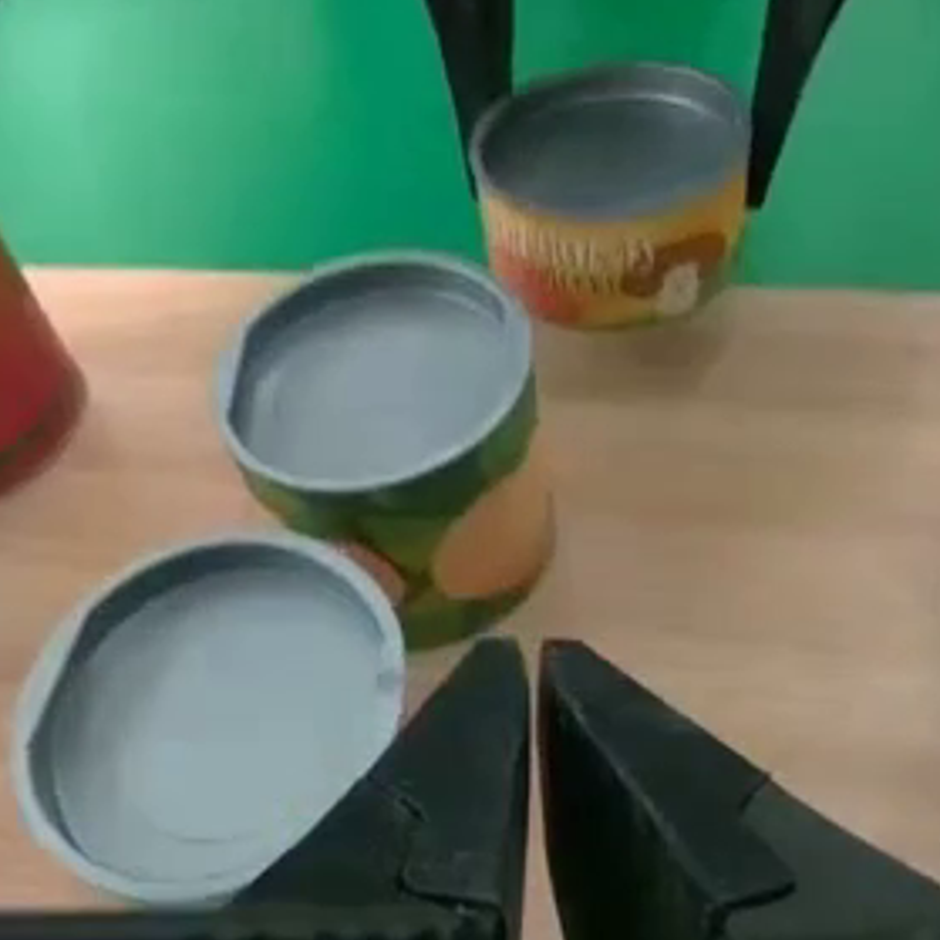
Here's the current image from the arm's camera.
Set the gripper width for the low can near (x=611, y=149): how wide is it? Roughly is fine.
Width-wise, the low can near (x=611, y=149) comes in at 2 in.
Depth estimate for the low can near (x=611, y=149), please. Roughly is fine.
The camera's distance to the low can near (x=611, y=149) comes out to 10 in.
